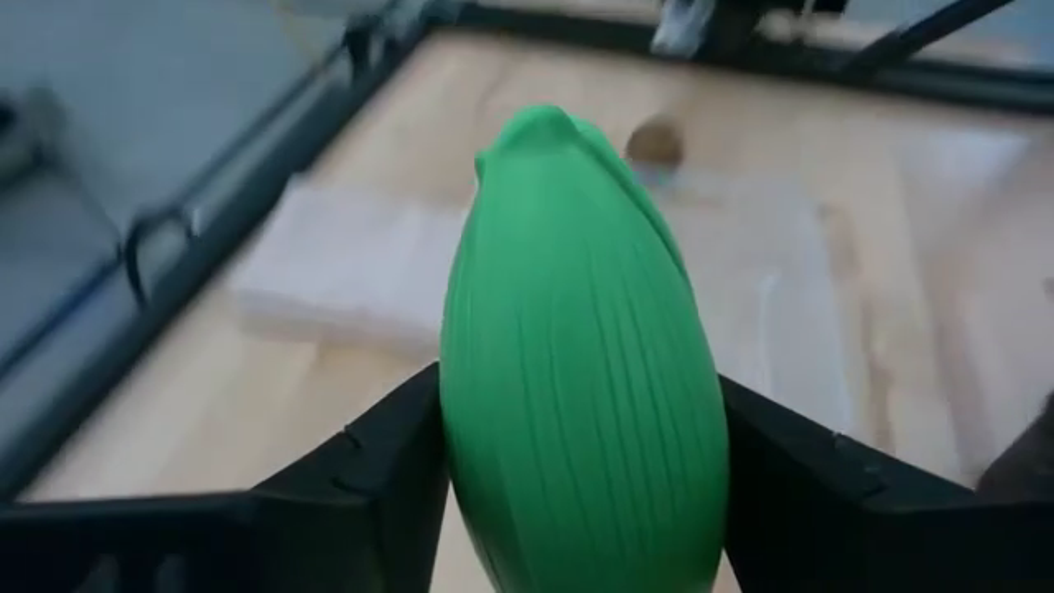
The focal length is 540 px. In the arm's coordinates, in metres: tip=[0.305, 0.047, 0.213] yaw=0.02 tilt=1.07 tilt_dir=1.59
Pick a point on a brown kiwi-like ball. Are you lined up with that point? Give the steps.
Brown kiwi-like ball: pixel (656, 140)
Going straight down, the gripper lands at: (580, 394)
Gap right in the picture ~ 0.099 m
Gap up in the picture ~ 0.354 m
Picture right, in the arm's axes = (cos(yaw), sin(yaw)) = (cos(0.02), sin(0.02)) = (1.000, 0.020)
Picture up, in the arm's axes = (-sin(yaw), cos(yaw)) = (-0.020, 1.000)
Move = gap right * picture right + gap up * picture up = 0.099 * (1.000, 0.020) + 0.354 * (-0.020, 1.000) = (0.092, 0.356) m
Goal = tip + move = (0.305, 0.047) + (0.092, 0.356) = (0.397, 0.403) m
Distance to move = sqrt(0.092**2 + 0.356**2) = 0.368 m
Lined up (within 0.02 m)? 0.368 >= 0.02, so no
